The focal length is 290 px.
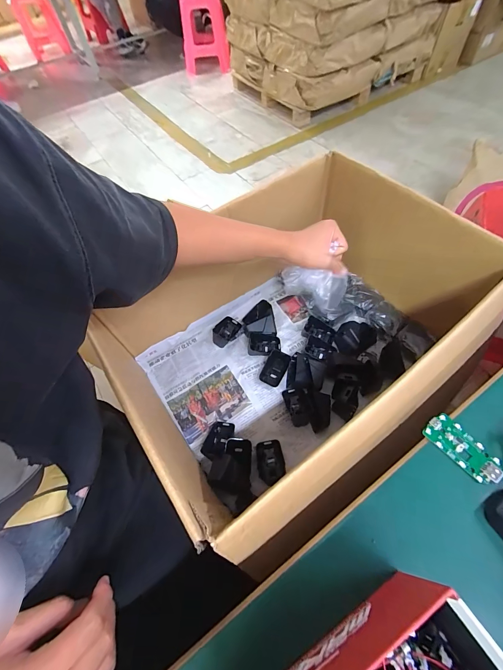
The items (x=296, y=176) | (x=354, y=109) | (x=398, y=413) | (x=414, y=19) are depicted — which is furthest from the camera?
(x=354, y=109)

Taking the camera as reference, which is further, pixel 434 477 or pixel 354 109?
pixel 354 109

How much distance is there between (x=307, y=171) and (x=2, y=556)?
0.61 metres

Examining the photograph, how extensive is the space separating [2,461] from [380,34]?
2.24 metres

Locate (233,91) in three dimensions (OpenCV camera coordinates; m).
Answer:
(-0.120, -1.683, 2.035)

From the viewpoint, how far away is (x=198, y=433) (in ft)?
1.78

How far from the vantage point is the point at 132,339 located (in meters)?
0.54

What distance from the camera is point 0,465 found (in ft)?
0.68

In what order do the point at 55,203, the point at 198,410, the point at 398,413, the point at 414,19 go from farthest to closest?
the point at 414,19 → the point at 198,410 → the point at 398,413 → the point at 55,203

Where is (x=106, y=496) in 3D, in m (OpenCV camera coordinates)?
(-0.178, 0.199, 0.362)

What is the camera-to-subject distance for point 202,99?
198.9cm

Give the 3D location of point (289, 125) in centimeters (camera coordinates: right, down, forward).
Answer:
(23.8, -130.2, 182.2)

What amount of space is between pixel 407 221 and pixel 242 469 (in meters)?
0.49

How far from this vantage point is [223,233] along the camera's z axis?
411 millimetres

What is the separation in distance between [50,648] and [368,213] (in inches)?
26.37

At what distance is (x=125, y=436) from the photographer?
16.22 inches

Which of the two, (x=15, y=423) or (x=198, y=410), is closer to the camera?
(x=15, y=423)

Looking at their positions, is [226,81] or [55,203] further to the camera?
[226,81]

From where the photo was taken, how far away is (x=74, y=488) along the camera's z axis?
309mm

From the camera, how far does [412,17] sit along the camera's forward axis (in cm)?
147.4

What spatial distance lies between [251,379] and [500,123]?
6.577 feet

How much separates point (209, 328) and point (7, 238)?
0.47m

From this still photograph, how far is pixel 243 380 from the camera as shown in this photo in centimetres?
58.2
